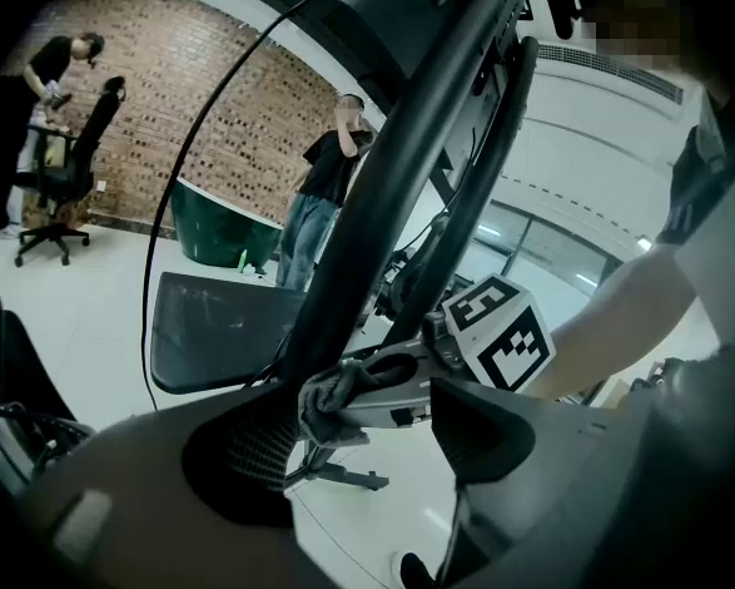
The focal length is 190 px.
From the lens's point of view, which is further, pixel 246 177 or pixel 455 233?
pixel 246 177

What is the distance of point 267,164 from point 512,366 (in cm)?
265.4

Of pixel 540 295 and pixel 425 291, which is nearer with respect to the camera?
pixel 425 291

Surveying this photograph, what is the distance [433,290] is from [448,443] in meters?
0.267

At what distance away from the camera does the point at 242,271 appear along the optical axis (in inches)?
66.53

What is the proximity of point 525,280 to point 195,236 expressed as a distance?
4.610 meters

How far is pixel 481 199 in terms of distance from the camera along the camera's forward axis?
0.271 metres

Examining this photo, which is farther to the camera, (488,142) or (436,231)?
(436,231)

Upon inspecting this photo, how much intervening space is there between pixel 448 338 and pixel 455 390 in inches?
3.18

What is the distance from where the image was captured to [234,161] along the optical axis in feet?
5.094

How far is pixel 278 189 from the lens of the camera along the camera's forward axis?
6.804 feet

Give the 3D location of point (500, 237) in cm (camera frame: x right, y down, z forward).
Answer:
(251.1, -107.1, 308.0)

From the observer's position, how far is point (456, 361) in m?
0.123

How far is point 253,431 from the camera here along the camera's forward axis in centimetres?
5.2

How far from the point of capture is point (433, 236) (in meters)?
1.159

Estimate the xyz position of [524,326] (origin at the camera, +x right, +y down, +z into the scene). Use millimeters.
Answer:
(104, 22, 105)

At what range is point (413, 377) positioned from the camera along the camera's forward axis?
0.434 feet

